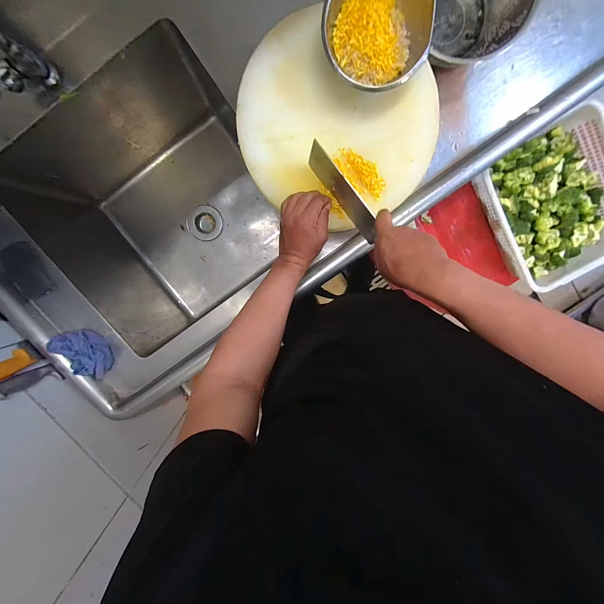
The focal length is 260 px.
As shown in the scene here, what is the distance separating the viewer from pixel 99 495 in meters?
0.507

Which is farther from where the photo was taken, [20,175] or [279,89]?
[20,175]

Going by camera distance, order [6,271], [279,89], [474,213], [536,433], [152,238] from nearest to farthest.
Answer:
[536,433] → [279,89] → [6,271] → [474,213] → [152,238]

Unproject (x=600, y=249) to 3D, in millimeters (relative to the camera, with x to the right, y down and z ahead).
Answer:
(899, -157, 795)

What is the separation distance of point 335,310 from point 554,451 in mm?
295

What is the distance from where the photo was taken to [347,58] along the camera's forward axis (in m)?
0.426

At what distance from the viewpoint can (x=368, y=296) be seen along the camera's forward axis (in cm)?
41.3

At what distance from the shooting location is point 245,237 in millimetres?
902

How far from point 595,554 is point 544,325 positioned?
0.204 metres

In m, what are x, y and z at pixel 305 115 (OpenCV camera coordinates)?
(0.006, -0.334, 0.471)

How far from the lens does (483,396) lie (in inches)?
12.88

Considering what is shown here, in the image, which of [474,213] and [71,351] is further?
[474,213]

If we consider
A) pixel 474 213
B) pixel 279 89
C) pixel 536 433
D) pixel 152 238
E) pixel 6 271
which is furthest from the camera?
pixel 152 238

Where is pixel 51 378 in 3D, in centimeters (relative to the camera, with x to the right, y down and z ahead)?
(-52.4, 16.1, 55.1)

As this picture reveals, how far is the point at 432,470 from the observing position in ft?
1.124

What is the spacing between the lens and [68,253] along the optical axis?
0.609m

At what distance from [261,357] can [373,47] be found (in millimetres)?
504

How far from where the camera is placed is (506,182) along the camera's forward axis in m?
0.737

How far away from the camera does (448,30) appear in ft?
1.677

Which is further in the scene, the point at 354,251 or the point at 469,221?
the point at 469,221

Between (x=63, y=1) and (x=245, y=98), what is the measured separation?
350 mm

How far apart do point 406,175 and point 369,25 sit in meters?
0.226

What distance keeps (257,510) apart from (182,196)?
95.5 cm
